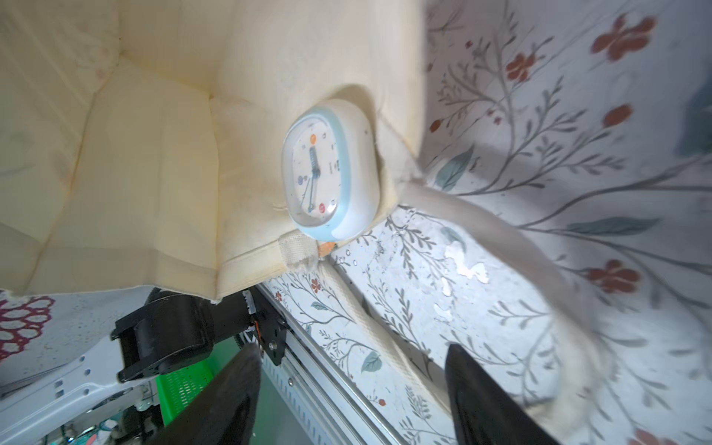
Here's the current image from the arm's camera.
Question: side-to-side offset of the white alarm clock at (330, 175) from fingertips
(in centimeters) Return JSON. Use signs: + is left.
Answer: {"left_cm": 1.5}

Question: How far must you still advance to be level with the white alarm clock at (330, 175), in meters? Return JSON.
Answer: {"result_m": 0.079}

